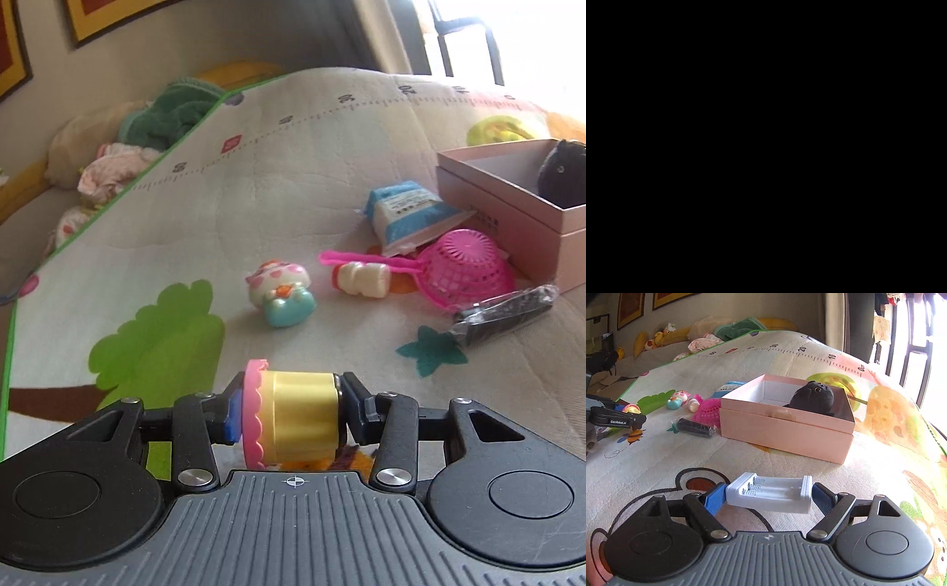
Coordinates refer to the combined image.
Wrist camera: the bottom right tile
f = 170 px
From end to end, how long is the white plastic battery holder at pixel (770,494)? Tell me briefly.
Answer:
close to 61 mm
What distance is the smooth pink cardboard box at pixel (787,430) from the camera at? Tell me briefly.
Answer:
Depth: 228 mm.
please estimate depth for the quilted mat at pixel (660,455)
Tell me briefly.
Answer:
Approximately 223 mm.
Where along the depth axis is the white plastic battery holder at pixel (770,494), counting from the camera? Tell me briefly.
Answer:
Roughly 123 mm.
